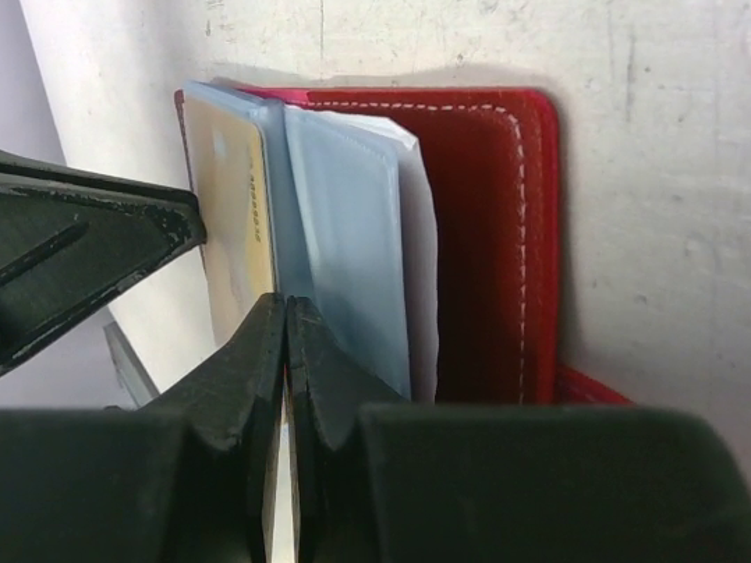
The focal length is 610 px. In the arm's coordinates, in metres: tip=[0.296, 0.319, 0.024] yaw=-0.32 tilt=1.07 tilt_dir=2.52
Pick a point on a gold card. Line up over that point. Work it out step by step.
Gold card: pixel (225, 144)
Spot straight below the gripper: (332, 289)
Offset right in the picture: about -0.037 m
Offset up in the picture: about 0.028 m
Picture right, in the arm's axes = (cos(yaw), sin(yaw)) = (cos(-0.32), sin(-0.32)) = (0.949, -0.315)
Picture up, in the arm's axes = (-sin(yaw), cos(yaw)) = (0.315, 0.949)
Move = offset right * picture right + offset up * picture up = -0.037 * (0.949, -0.315) + 0.028 * (0.315, 0.949) = (-0.026, 0.038) m
Target = tip + move = (0.296, 0.319) + (-0.026, 0.038) = (0.270, 0.357) m
Distance to move = sqrt((-0.026)^2 + 0.038^2) = 0.046 m
Lined up already (within 0.02 m)? 0.046 >= 0.02, so no
